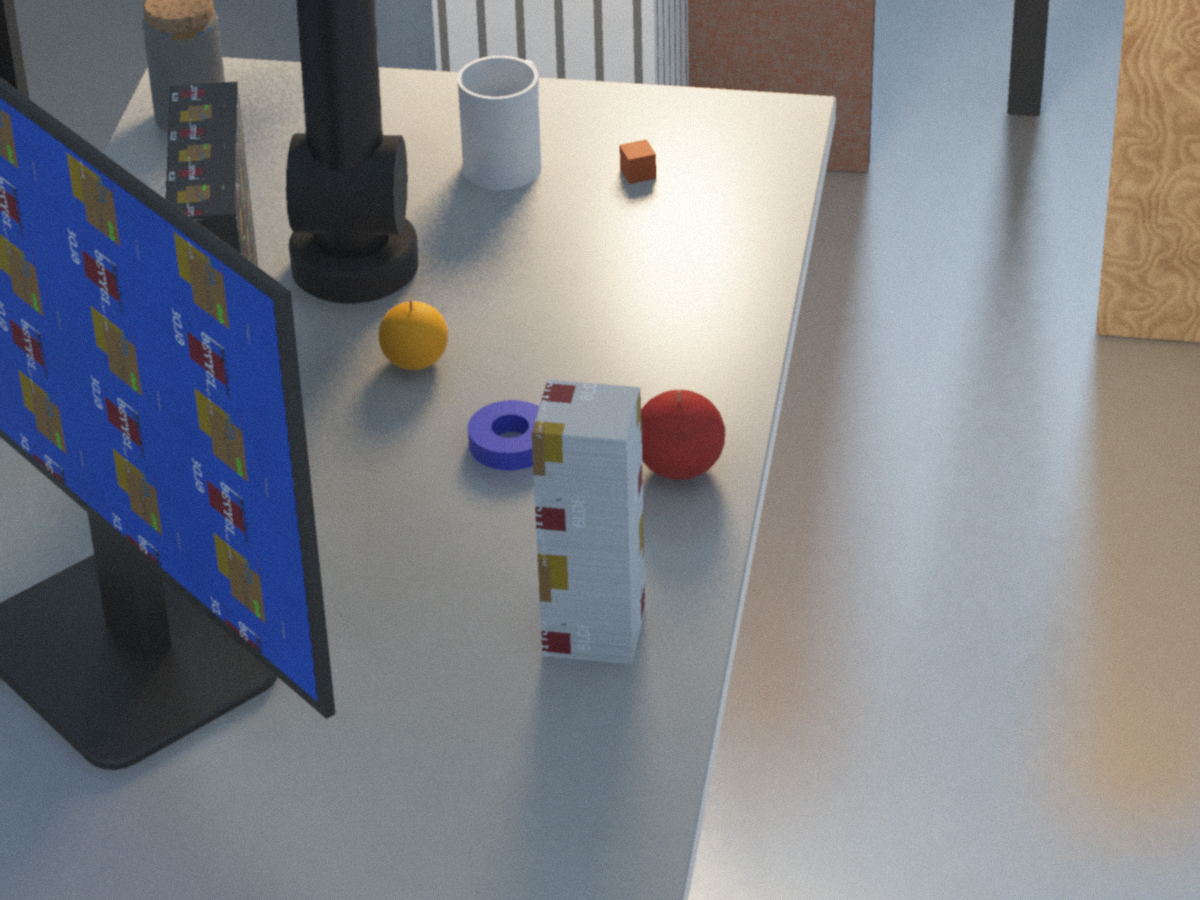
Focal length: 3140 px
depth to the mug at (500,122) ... 291 cm.
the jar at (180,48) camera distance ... 297 cm.
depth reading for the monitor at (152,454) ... 222 cm.
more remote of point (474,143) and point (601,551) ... Point (474,143).
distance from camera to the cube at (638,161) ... 294 cm.
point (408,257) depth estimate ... 282 cm.
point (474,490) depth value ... 261 cm.
